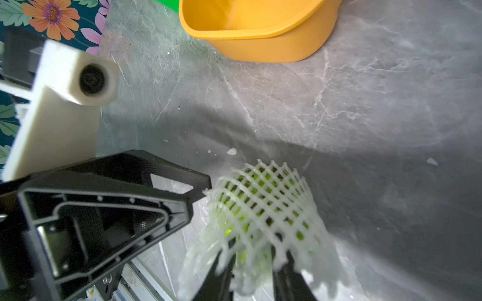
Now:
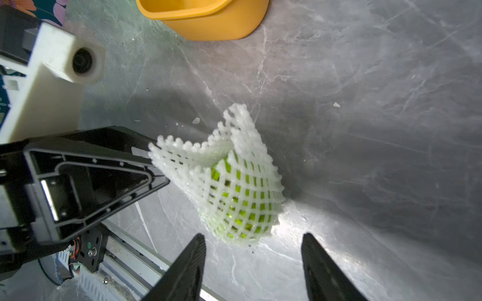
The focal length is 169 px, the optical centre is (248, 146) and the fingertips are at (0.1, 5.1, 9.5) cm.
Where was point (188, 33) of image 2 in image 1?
[231, 53]
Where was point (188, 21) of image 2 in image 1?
[235, 42]
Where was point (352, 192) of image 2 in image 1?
[458, 291]
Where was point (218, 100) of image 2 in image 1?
[260, 132]
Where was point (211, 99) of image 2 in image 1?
[251, 129]
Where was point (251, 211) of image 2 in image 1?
out of view
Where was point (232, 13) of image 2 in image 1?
[292, 37]
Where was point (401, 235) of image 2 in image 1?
out of view
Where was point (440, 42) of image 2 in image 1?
out of view
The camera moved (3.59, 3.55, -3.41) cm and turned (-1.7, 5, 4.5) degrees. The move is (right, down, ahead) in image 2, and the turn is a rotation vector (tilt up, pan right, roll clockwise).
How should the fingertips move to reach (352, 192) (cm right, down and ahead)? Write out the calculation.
Match in image 1: (458, 291)
Lens distortion: small
Corrected for the turn = (458, 291) rotated by (1.7, -5, -4.5) degrees = (429, 255)
Disparity in x = 429 − 352 = 77 px
Pixels from centre = 429 − 248 = 181 px
Depth = (focal length × move right − pixels from centre × move ahead) / disparity = (169 × 3.59 − 181 × (-3.41)) / 77 = (606.71 − (-617.21)) / 77 = 1223.92 / 77 = 15.9 cm
Right of the camera ≈ 9.8 cm
Down from the camera ≈ 4.0 cm
From the fingertips = (right, down, depth) − fingertips = (9.8, 4.0, 15.9) − (0.1, 5.1, 9.5) = (9.7, -1.1, 6.4) cm
If I closed now, would that point be between the fingertips? no
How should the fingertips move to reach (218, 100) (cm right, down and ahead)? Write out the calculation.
Match in image 1: (260, 132)
Lens distortion: small, but non-square pixels can throw off triangulation
Depth by eye ≈ 22.6 cm
Right of the camera ≈ -4.0 cm
Down from the camera ≈ -5.7 cm
From the fingertips = (right, down, depth) − fingertips = (-4.0, -5.7, 22.6) − (0.1, 5.1, 9.5) = (-4.1, -10.8, 13.1) cm
If I closed now, would that point be between the fingertips? no
